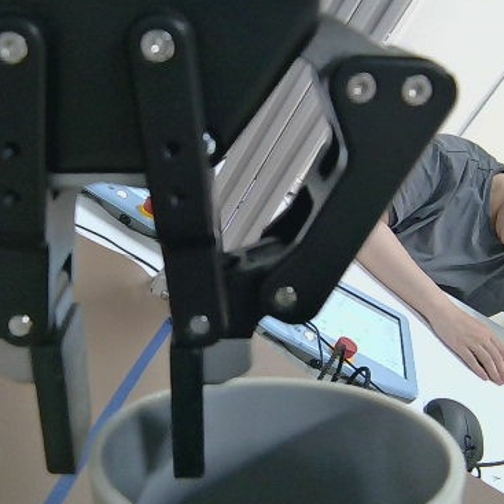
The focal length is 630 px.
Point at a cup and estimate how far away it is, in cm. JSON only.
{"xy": [334, 479], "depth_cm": 18.1}
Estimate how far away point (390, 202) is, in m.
0.125
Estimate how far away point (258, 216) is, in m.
0.570
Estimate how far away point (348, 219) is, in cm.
12.6
